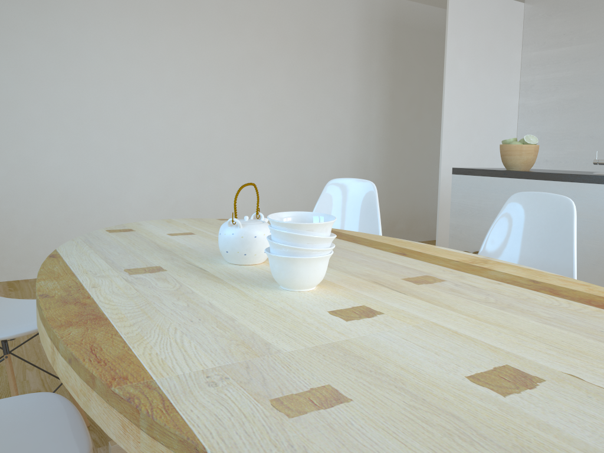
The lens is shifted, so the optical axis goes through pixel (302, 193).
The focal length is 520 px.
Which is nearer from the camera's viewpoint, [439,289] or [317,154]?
[439,289]

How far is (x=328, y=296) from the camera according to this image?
1.09 m

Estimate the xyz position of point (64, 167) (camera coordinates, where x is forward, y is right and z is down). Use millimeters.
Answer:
(4046, -1840, -200)

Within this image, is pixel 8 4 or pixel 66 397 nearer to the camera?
pixel 66 397

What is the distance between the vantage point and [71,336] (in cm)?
82

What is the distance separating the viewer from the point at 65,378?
791mm

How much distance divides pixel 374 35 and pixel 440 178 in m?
2.01

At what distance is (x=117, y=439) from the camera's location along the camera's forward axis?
2.11 feet

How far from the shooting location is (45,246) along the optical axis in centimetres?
402

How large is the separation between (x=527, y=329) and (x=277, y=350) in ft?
1.47

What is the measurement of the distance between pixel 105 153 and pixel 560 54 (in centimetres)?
387

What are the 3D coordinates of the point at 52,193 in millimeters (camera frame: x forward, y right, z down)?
(4013, -1920, 2)

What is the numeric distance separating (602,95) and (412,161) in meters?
2.19

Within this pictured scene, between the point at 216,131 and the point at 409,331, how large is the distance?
399cm

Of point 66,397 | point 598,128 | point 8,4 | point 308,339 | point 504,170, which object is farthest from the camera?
point 598,128

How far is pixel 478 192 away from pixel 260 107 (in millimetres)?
2508

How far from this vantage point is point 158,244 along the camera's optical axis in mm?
1618

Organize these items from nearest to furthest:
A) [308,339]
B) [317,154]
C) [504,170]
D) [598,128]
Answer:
[308,339] → [504,170] → [598,128] → [317,154]

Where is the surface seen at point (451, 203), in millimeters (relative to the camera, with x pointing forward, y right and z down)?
(3132, 897, 61)

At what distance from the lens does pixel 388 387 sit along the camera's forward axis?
0.67 m

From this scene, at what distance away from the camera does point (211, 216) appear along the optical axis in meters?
4.72

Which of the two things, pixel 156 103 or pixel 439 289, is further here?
pixel 156 103

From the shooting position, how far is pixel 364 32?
215 inches
